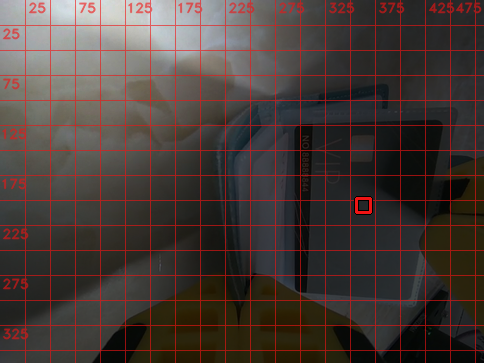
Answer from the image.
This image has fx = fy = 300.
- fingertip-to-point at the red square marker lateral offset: 2.1 inches right
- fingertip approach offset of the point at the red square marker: 1.6 inches
